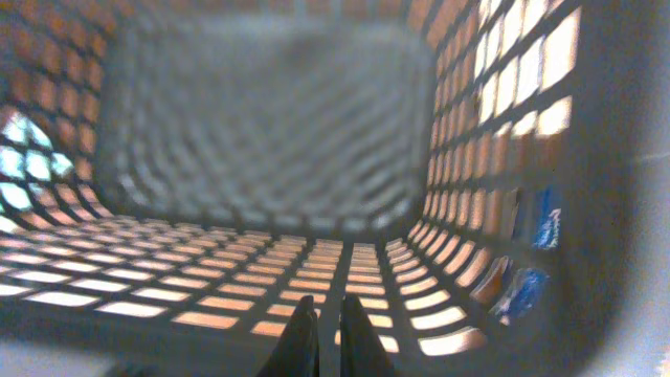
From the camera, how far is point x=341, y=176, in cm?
roughly 36.7cm
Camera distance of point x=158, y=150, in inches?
roughly 15.1in
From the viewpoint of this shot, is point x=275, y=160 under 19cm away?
no
